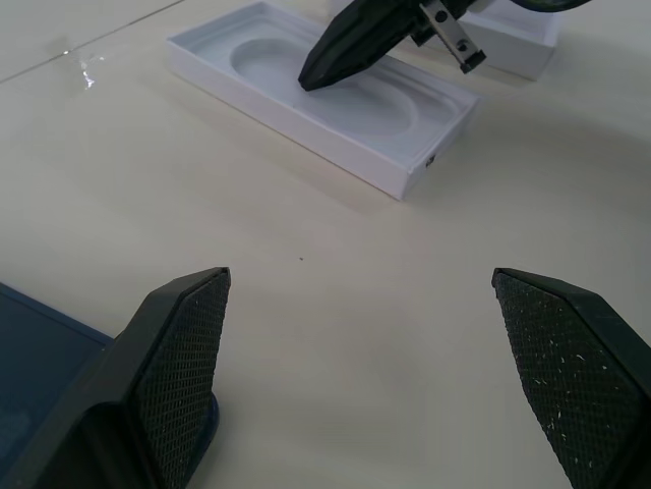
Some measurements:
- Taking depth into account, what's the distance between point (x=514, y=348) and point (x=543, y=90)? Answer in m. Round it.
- 0.26 m.
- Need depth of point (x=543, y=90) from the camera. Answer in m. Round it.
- 0.29 m.
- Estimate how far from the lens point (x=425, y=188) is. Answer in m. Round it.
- 0.21 m.
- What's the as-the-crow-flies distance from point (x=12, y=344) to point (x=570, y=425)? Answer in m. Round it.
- 0.17 m.
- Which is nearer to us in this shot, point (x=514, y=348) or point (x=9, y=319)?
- Point (x=514, y=348).
